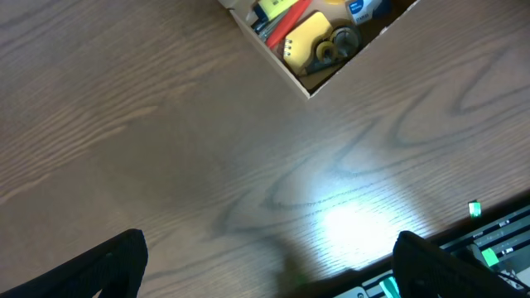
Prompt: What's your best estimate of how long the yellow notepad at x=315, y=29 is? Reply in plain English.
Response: The physical length of the yellow notepad at x=315, y=29 comes to roughly 8.0 cm.

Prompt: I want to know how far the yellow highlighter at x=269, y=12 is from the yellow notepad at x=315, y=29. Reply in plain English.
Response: The distance separating the yellow highlighter at x=269, y=12 and the yellow notepad at x=315, y=29 is roughly 6.8 cm.

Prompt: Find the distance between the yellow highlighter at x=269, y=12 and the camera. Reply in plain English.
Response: The yellow highlighter at x=269, y=12 lies at roughly 36.7 cm from the camera.

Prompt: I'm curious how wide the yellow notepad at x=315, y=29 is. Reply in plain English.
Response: Edge to edge, the yellow notepad at x=315, y=29 spans 3.9 cm.

